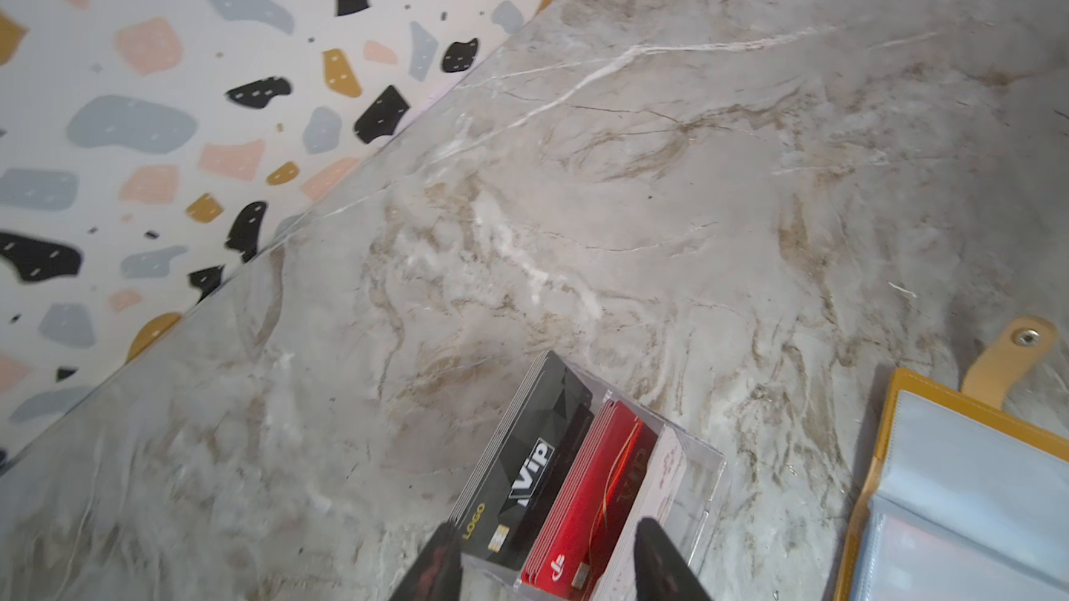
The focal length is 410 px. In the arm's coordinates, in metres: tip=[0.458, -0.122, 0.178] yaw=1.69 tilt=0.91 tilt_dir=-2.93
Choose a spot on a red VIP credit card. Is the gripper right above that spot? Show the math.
Red VIP credit card: pixel (572, 552)
Going straight down, the gripper lands at: (567, 538)
Error right in the image ≈ 0.002 m
Error up in the image ≈ -0.005 m
Image right, in the arm's axes = (cos(yaw), sin(yaw)) = (cos(1.69), sin(1.69)) = (-0.119, 0.993)
Image up, in the arm's axes = (-sin(yaw), cos(yaw)) = (-0.993, -0.119)
Move = error right × image right + error up × image up = 0.002 × (-0.119, 0.993) + (-0.005) × (-0.993, -0.119) = (0.005, 0.003) m
New position = tip + move = (0.458, -0.122) + (0.005, 0.003) = (0.463, -0.119) m
Distance to move = √(0.005² + 0.003²) = 0.006 m
Lined up (within 0.02 m)? 0.006 < 0.02, so yes
